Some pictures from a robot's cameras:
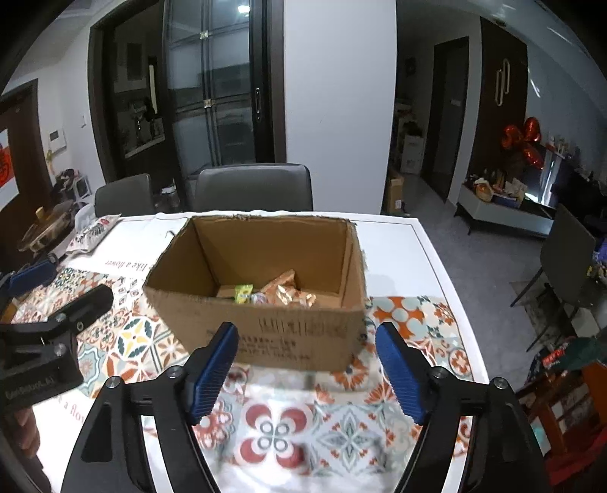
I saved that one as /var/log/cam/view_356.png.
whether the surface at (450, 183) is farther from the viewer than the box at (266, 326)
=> yes
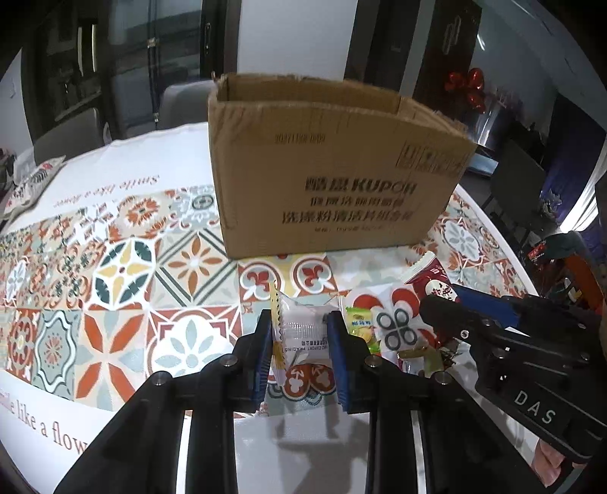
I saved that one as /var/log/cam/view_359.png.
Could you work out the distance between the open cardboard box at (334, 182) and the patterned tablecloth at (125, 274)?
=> around 22.6 centimeters
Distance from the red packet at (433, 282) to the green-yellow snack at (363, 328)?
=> around 7.2 centimeters
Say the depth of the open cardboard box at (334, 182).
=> around 16.8 centimeters
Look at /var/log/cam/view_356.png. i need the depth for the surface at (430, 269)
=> around 44.5 centimeters
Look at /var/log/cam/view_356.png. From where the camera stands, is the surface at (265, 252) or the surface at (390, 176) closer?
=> the surface at (265, 252)
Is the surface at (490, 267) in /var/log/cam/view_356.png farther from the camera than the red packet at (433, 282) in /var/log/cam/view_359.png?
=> yes
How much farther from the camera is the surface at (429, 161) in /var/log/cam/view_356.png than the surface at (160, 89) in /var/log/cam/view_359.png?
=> 185.1 centimeters
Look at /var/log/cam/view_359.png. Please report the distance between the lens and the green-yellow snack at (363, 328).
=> around 18.0 centimeters
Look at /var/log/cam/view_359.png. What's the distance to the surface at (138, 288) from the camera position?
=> around 19.0 centimeters
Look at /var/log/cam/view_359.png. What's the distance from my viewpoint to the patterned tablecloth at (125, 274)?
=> around 19.7 centimeters
